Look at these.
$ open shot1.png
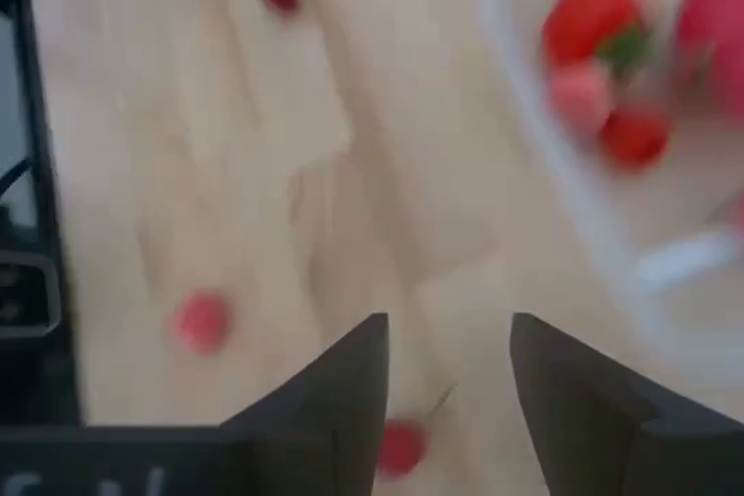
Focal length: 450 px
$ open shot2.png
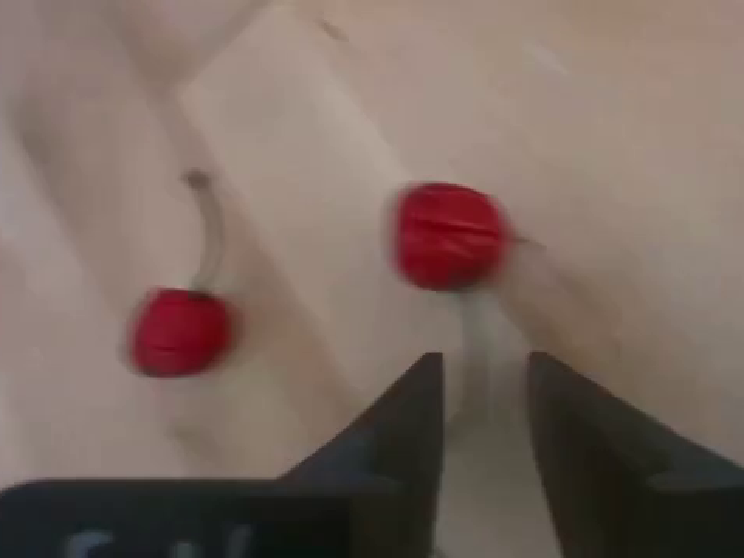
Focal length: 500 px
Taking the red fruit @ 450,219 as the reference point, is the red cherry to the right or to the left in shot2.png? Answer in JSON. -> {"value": "left"}
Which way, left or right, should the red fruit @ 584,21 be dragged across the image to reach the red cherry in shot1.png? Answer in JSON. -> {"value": "left"}
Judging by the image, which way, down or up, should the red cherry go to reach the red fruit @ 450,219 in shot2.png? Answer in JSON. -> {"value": "up"}
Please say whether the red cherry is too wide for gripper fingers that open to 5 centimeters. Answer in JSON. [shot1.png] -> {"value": false}
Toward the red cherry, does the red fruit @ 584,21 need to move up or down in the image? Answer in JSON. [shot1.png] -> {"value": "down"}
